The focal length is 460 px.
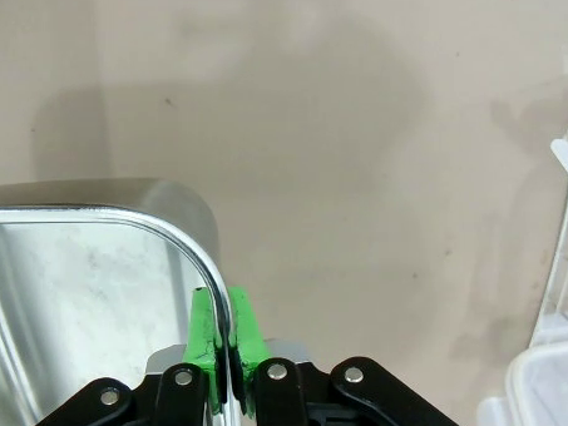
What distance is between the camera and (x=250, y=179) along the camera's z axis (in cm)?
25.2

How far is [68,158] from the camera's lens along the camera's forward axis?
24.3 centimetres

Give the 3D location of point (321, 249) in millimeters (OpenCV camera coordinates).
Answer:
(22, 22, 268)

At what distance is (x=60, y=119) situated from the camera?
0.236 meters

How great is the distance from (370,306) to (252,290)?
7.6cm

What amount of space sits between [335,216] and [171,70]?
12.3cm

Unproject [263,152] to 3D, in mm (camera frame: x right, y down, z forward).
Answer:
(-11, -33, 248)

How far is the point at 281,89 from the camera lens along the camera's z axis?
237 mm

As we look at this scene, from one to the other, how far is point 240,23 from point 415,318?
0.690 feet

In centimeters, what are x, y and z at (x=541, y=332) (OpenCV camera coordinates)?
(19.4, 8.8, 29.7)

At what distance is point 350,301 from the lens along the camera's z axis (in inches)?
11.01

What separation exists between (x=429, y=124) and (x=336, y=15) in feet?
0.260

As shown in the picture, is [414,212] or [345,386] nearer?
[345,386]

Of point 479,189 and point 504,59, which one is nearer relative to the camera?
point 504,59

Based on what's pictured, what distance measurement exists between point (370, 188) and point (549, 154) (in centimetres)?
12.2

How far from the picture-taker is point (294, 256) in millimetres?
268

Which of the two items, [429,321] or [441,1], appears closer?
[441,1]

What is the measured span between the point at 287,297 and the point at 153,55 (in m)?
0.162

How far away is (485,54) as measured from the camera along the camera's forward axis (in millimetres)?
234

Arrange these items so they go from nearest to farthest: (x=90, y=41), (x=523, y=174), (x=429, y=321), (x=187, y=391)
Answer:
(x=187, y=391) < (x=90, y=41) < (x=523, y=174) < (x=429, y=321)

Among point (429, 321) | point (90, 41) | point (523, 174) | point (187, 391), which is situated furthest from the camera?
point (429, 321)

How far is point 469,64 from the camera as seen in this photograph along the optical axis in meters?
0.236

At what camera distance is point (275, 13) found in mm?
223
